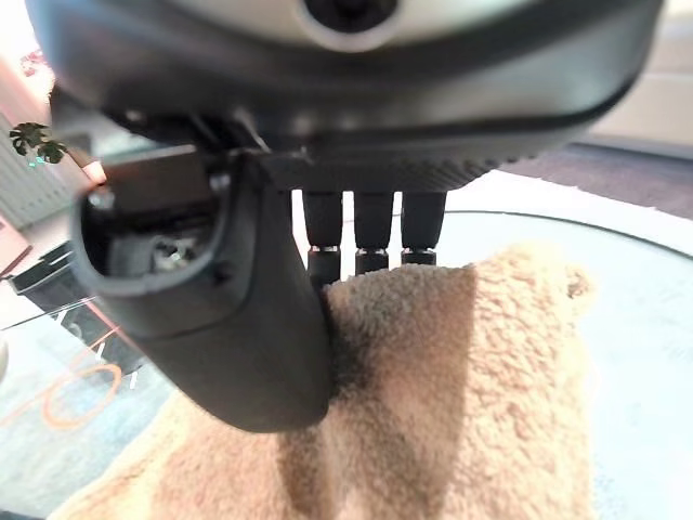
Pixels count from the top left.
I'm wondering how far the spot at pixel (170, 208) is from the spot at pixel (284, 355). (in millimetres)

38 millimetres.

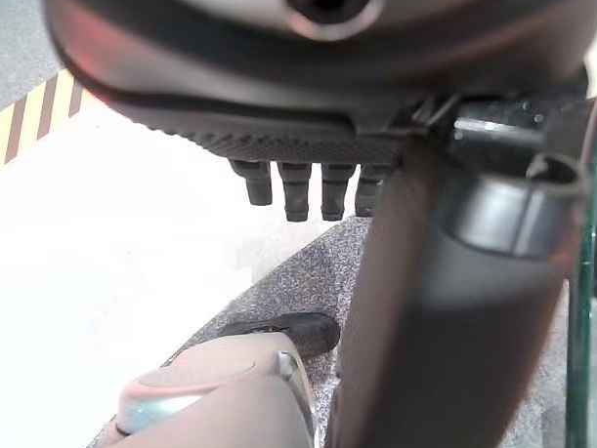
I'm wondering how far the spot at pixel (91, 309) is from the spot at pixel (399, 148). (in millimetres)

593 millimetres.

